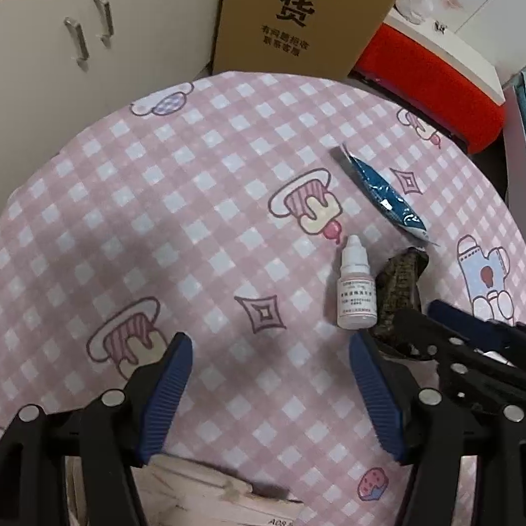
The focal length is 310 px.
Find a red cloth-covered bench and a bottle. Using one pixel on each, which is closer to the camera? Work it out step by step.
Red cloth-covered bench: at (432, 75), depth ≈ 95.1 cm
Bottle: at (354, 294), depth ≈ 17.3 cm
Compare the depths: 17.3 < 95.1
Closer to the camera: bottle
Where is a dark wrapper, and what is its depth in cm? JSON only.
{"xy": [398, 284], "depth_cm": 18.1}
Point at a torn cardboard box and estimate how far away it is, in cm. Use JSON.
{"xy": [217, 519], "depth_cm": 13.0}
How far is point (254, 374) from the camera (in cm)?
17.2
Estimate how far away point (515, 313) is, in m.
0.234
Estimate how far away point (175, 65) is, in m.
0.728
